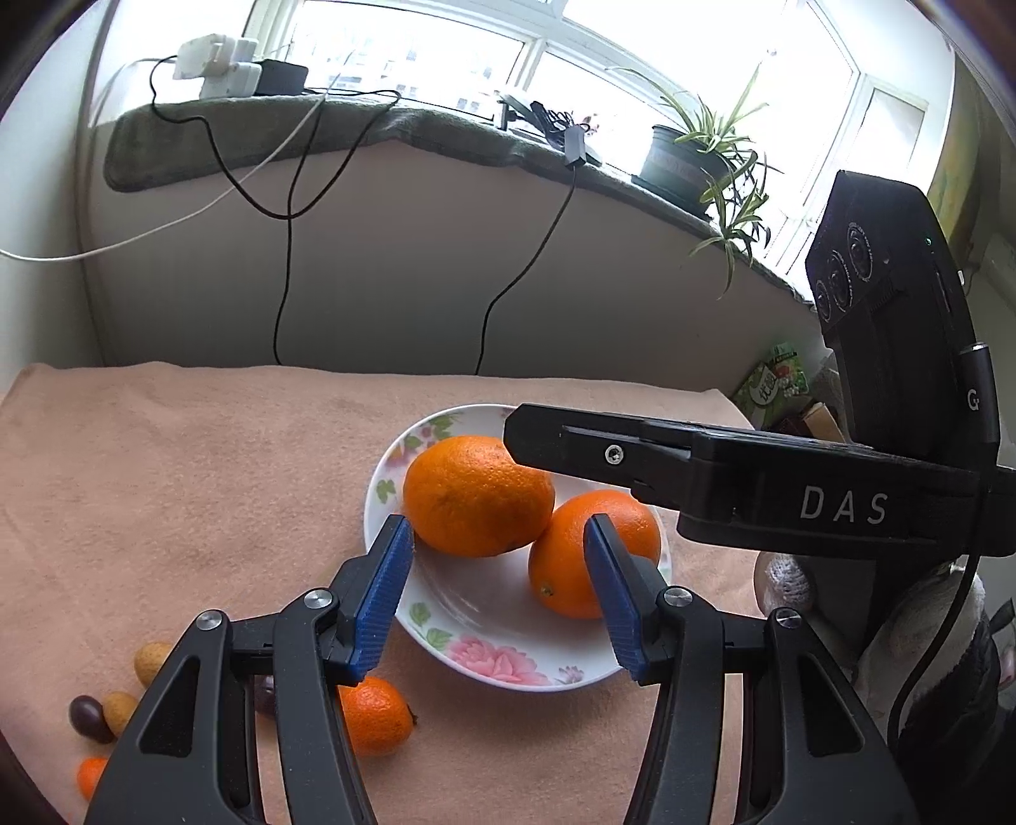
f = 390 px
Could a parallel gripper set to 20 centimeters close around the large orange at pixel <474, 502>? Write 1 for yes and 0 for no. 1
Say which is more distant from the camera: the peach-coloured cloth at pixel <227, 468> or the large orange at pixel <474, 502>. peach-coloured cloth
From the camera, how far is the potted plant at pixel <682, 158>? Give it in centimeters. 41.5
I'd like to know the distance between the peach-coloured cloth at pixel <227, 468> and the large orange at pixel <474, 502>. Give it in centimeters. 15.2
